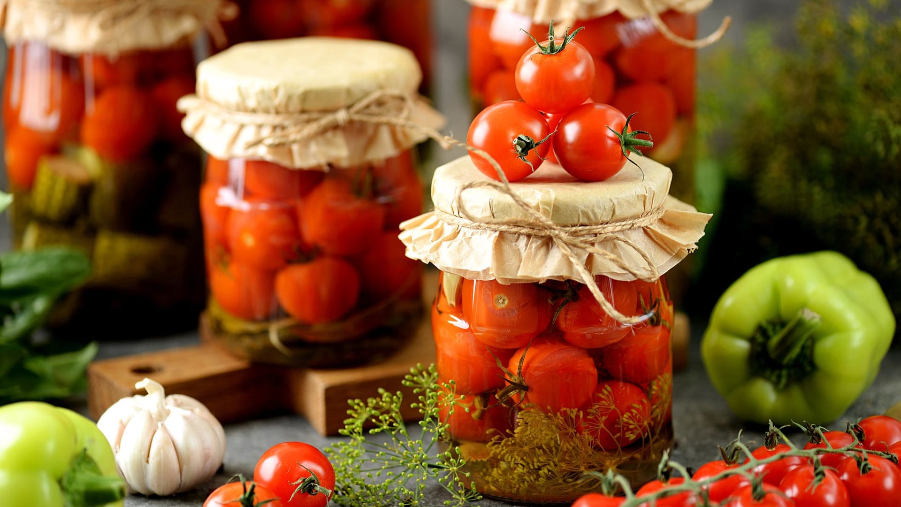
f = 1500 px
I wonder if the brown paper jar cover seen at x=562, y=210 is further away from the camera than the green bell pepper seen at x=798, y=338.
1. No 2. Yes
1
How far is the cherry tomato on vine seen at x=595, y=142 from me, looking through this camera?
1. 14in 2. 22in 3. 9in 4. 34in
2
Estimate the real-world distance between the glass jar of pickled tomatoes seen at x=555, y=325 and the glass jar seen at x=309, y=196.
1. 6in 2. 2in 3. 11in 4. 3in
1
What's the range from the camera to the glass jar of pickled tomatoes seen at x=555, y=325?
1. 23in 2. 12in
1
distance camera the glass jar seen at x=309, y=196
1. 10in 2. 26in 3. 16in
2
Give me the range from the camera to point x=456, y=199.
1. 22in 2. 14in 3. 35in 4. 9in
1
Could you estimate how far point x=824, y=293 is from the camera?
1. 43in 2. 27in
2
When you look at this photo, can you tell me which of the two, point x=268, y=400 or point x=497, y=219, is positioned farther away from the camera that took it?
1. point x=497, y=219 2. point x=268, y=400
2
